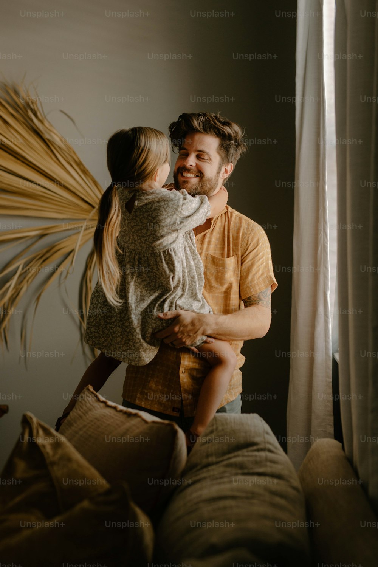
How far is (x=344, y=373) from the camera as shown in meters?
1.20

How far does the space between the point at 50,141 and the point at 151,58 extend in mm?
732

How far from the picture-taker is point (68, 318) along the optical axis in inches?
96.5

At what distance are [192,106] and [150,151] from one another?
1.27m

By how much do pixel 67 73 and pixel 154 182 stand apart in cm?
131

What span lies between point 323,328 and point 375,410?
94cm

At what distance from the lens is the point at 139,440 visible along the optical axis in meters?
0.96

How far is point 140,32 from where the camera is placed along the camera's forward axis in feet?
7.91

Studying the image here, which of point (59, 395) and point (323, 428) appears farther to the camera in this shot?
point (59, 395)

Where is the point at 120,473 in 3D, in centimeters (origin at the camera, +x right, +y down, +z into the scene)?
(-15, 40, 93)

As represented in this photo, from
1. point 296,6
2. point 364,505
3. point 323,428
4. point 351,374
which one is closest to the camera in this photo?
point 364,505

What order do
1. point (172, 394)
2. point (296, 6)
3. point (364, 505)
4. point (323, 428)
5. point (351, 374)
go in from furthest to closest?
point (296, 6) > point (323, 428) > point (172, 394) > point (351, 374) > point (364, 505)

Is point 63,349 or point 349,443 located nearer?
point 349,443

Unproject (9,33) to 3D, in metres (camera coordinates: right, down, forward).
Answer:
(-0.93, -1.29, 2.26)

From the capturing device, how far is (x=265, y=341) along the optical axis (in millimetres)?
2605

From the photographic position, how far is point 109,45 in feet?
7.84

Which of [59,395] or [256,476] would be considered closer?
[256,476]

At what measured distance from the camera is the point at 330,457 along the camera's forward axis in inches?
42.6

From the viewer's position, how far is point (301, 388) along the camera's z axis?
6.62 ft

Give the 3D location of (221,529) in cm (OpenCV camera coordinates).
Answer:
(6, 43, 77)

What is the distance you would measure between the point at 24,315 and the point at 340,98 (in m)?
1.90

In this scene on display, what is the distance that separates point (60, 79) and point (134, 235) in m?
1.40

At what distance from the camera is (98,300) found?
150 cm
